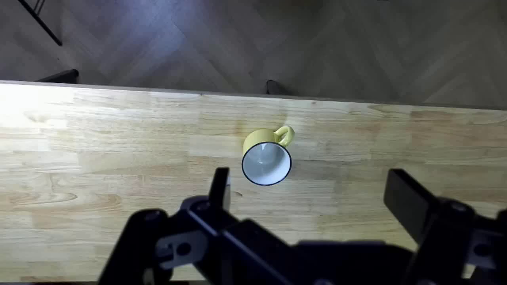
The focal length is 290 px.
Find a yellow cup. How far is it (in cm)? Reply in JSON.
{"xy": [265, 160], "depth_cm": 64.1}
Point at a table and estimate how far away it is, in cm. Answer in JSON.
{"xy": [118, 158], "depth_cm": 62.2}
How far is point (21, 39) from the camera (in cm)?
119.7
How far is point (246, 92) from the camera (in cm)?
134.9
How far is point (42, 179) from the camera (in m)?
0.629
